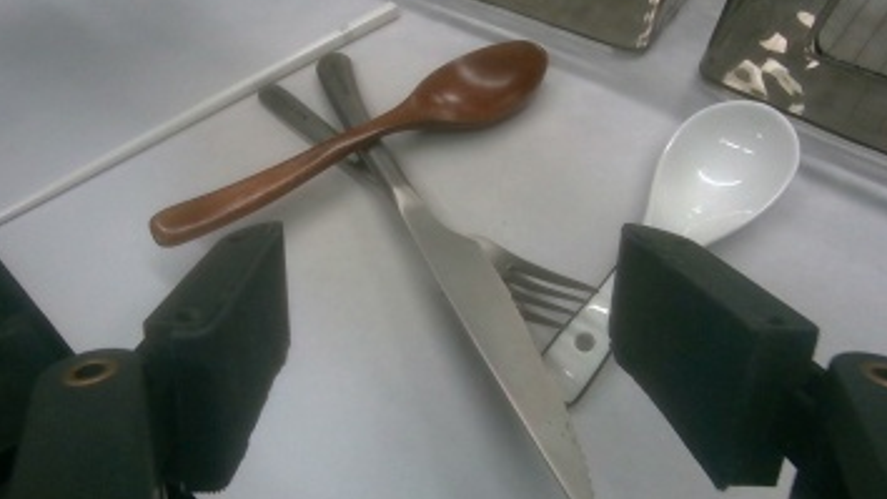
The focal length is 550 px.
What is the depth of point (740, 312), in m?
0.07
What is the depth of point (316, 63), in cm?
27.5
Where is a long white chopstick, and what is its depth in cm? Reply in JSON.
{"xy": [384, 13], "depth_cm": 29.8}
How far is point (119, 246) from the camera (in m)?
0.23
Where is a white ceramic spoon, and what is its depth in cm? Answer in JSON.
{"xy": [727, 166], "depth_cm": 20.1}
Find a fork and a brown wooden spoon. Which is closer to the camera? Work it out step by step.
Fork: pixel (549, 297), depth: about 19.2 cm
Brown wooden spoon: pixel (479, 89), depth: about 23.5 cm
Depths: 19.2 < 23.5
Answer: fork
